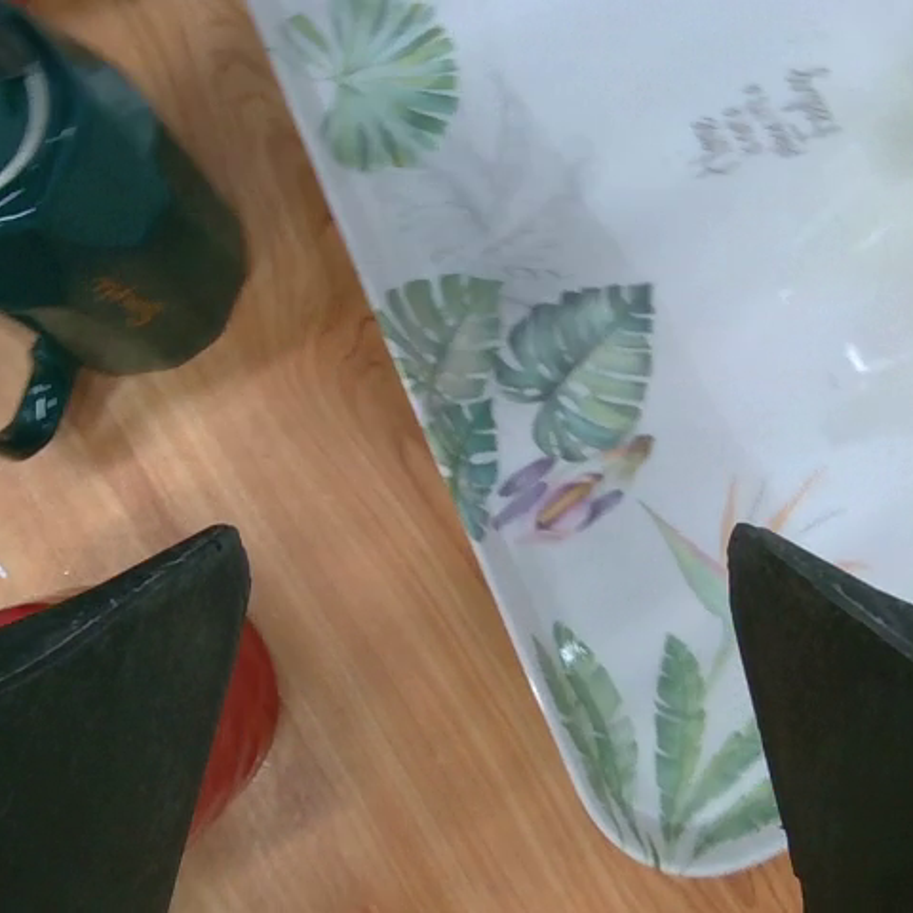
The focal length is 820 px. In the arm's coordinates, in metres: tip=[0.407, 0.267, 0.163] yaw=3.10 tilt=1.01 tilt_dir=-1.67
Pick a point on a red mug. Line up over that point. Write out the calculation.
Red mug: pixel (248, 714)
Going straight down, the gripper lands at: (442, 555)
Gap right in the image ≈ -0.061 m
Gap up in the image ≈ -0.049 m
Image right, in the arm's axes = (cos(yaw), sin(yaw)) = (cos(3.10), sin(3.10)) = (-0.999, 0.042)
Image up, in the arm's axes = (-sin(yaw), cos(yaw)) = (-0.042, -0.999)
Move = gap right × image right + gap up × image up = -0.061 × (-0.999, 0.042) + (-0.049) × (-0.042, -0.999) = (0.063, 0.046) m
New position = tip + move = (0.407, 0.267) + (0.063, 0.046) = (0.470, 0.313) m
Distance to move = √(0.063² + 0.046²) = 0.078 m
Already lined up (within 0.02 m)? 0.078 ≥ 0.02, so no
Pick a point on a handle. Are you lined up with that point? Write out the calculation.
Handle: pixel (19, 438)
Going straight down, the gripper lands at: (442, 555)
Gap right in the image ≈ -0.138 m
Gap up in the image ≈ 0.038 m
Image right, in the arm's axes = (cos(yaw), sin(yaw)) = (cos(3.10), sin(3.10)) = (-0.999, 0.042)
Image up, in the arm's axes = (-sin(yaw), cos(yaw)) = (-0.042, -0.999)
Move = gap right × image right + gap up × image up = -0.138 × (-0.999, 0.042) + 0.038 × (-0.042, -0.999) = (0.136, -0.044) m
New position = tip + move = (0.407, 0.267) + (0.136, -0.044) = (0.543, 0.223) m
Distance to move = √(0.136² + (-0.044)²) = 0.143 m
Lined up (within 0.02 m)? 0.143 ≥ 0.02, so no
